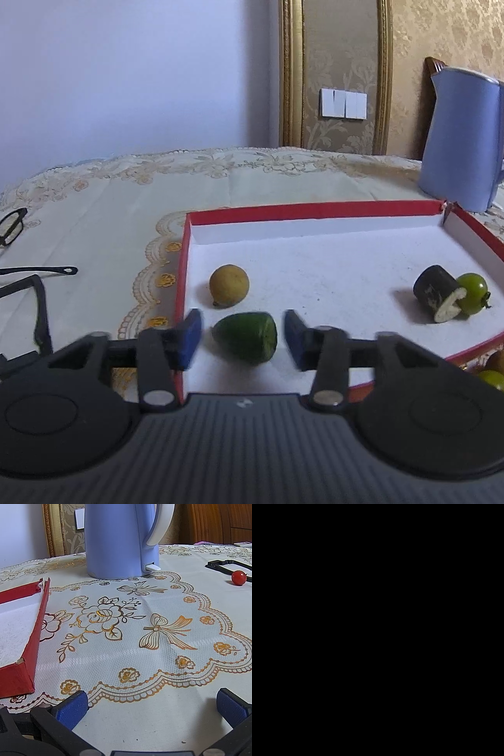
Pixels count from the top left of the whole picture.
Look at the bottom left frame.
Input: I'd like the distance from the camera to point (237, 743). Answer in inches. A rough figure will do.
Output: about 2 inches
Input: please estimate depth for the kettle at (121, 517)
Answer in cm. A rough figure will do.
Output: about 31 centimetres
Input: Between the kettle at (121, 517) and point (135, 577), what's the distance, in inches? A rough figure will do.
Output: about 4 inches
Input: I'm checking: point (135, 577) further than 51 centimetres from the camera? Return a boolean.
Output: false
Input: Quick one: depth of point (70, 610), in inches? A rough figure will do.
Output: about 11 inches
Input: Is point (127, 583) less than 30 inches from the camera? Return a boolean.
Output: true
